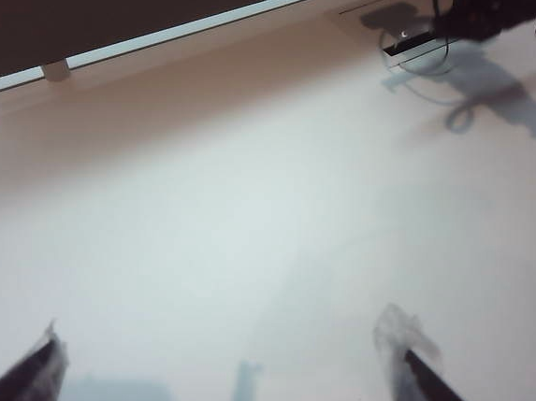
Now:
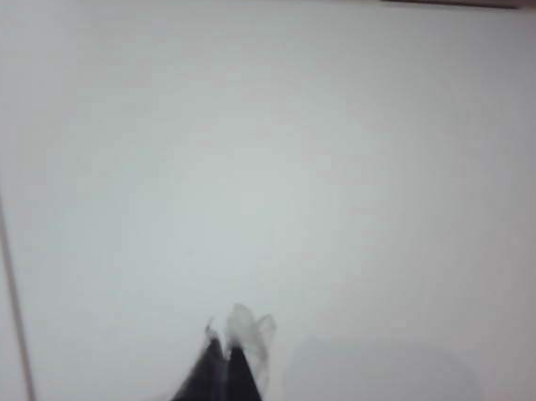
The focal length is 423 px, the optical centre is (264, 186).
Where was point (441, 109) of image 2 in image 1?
[501, 317]
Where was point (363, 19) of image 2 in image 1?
[367, 122]
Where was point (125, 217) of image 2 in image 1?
out of view
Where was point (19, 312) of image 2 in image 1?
out of view
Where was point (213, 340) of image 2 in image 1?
moved
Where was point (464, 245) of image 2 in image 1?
out of view
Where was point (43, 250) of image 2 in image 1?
out of view
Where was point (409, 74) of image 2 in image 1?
[444, 238]
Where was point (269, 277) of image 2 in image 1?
out of view
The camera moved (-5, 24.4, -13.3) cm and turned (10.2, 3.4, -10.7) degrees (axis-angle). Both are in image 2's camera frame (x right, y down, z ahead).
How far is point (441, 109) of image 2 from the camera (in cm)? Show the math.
Same point in image 1: (501, 317)
Lens distortion: small
With the camera's turn undone = (501, 317) rotated by (-10.2, -3.4, 10.7) degrees = (451, 443)
Disparity in y = 443 − 109 = 334 px
Pixels from centre = 443 − 186 = 257 px
Depth = (focal length × move down − pixels from centre × move ahead) ÷ disparity = (423 × 24.4 − 257 × (-13.3)) ÷ 334 = (10321.2 − (-3418.1)) ÷ 334 = 13739.3 ÷ 334 = 41.1 cm
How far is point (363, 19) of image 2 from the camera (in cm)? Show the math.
Same point in image 1: (367, 122)
Lens distortion: small
With the camera's turn undone = (367, 122) rotated by (-10.2, -3.4, 10.7) degrees = (343, 215)
Disparity in y = 215 − 19 = 196 px
Pixels from centre = 215 − 186 = 29 px
Depth = (focal length × move down − pixels from centre × move ahead) ÷ disparity = (423 × 24.4 − 29 × (-13.3)) ÷ 196 = (10321.2 − (-385.7)) ÷ 196 = 10706.9 ÷ 196 = 54.6 cm
